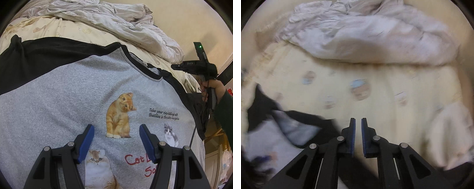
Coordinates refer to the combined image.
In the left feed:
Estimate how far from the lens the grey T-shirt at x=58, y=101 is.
Approximately 4.4 in.
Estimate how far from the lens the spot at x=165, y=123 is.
Approximately 6.8 in.
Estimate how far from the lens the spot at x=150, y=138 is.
Approximately 3.3 in.
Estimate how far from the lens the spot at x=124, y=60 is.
Approximately 7.8 in.
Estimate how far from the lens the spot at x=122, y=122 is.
Approximately 5.5 in.
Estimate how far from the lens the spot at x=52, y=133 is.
Approximately 3.6 in.
